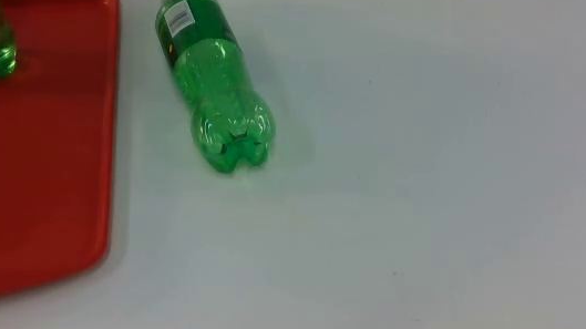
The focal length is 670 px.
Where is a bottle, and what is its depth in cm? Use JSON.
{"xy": [232, 119], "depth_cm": 48.6}
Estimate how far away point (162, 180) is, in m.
0.515
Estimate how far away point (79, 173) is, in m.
0.521
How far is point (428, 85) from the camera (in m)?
0.573
